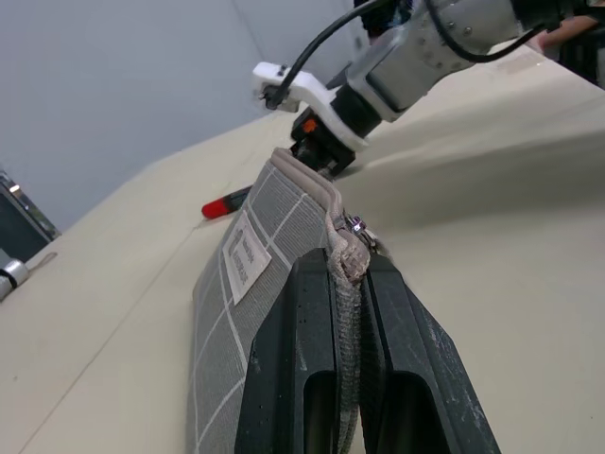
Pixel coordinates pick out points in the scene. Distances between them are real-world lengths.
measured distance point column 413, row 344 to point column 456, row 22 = 24.8 centimetres
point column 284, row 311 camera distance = 7.1 centimetres
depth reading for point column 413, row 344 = 6.4 centimetres
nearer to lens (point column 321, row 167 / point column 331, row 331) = point column 331, row 331
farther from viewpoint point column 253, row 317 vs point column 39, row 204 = point column 39, row 204
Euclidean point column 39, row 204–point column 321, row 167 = 82.6 centimetres
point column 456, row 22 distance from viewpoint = 24.0 centimetres
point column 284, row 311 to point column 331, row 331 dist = 1.1 centimetres
